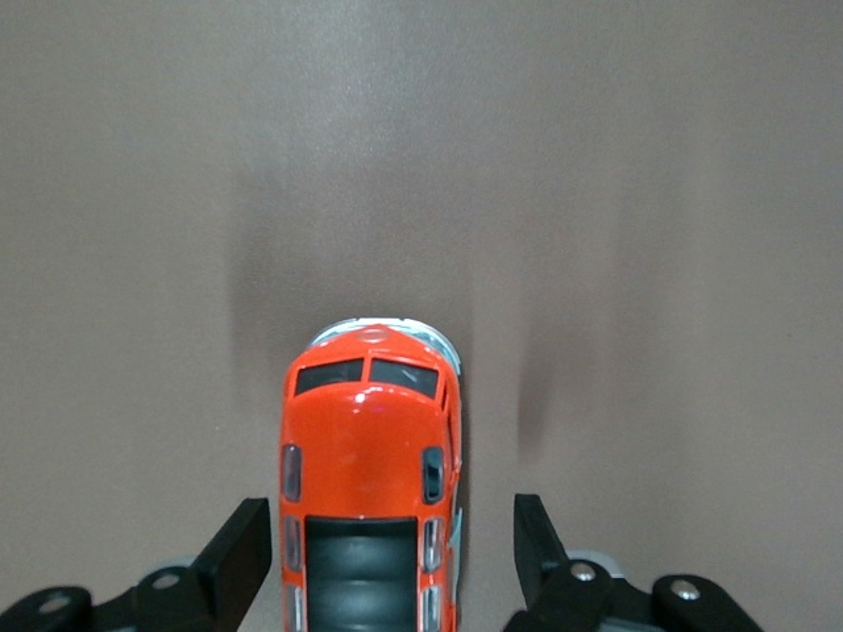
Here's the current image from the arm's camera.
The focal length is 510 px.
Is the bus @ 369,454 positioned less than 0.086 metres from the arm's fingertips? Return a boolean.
true
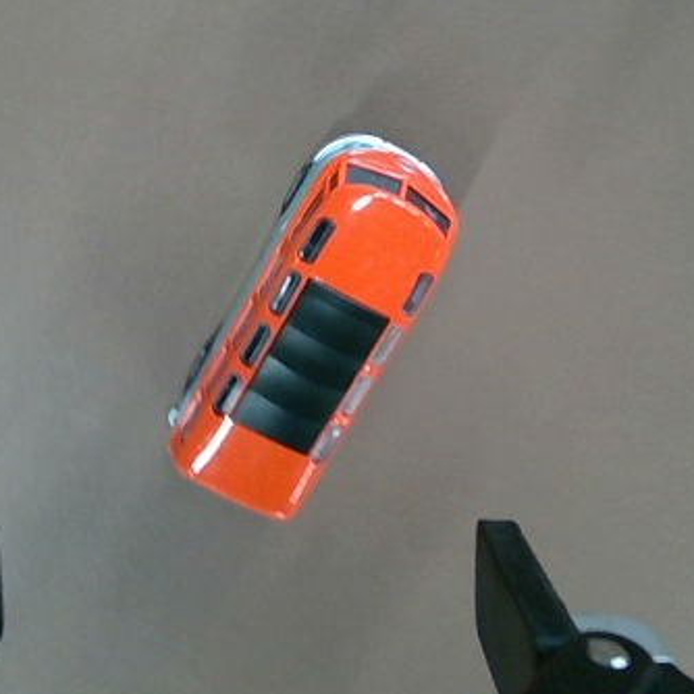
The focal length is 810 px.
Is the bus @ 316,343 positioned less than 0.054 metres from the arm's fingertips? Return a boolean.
false
